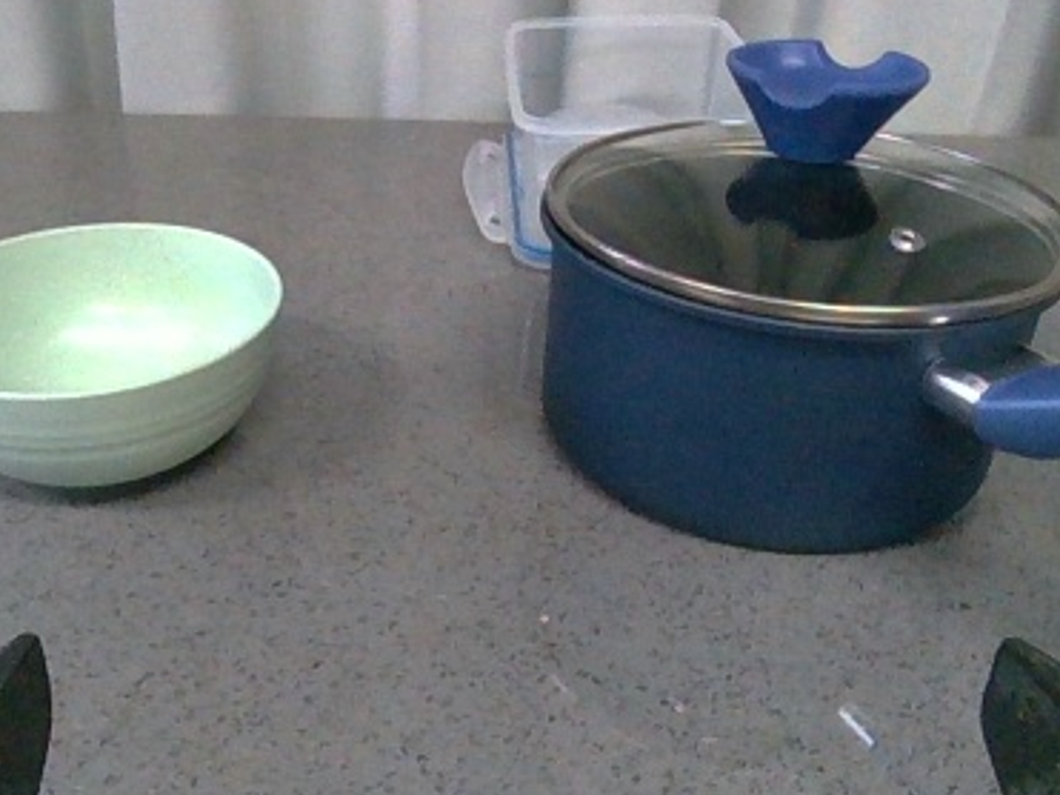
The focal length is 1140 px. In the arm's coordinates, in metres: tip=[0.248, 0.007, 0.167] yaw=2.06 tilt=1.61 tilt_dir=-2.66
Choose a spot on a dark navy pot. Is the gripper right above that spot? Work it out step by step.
Dark navy pot: pixel (790, 353)
Where the gripper would land: below the image
Gap right in the image ≈ 0.099 m
Gap up in the image ≈ 0.212 m
Image right, in the arm's axes = (cos(yaw), sin(yaw)) = (cos(2.06), sin(2.06)) = (-0.470, 0.883)
Image up, in the arm's axes = (-sin(yaw), cos(yaw)) = (-0.883, -0.470)
Move = gap right × image right + gap up × image up = 0.099 × (-0.470, 0.883) + 0.212 × (-0.883, -0.470) = (-0.234, -0.012) m
Goal = tip + move = (0.248, 0.007) + (-0.234, -0.012) = (0.014, -0.005) m
Distance to move = √((-0.234)² + (-0.012)²) = 0.234 m
Lined up (within 0.02 m)? 0.234 ≥ 0.02, so no
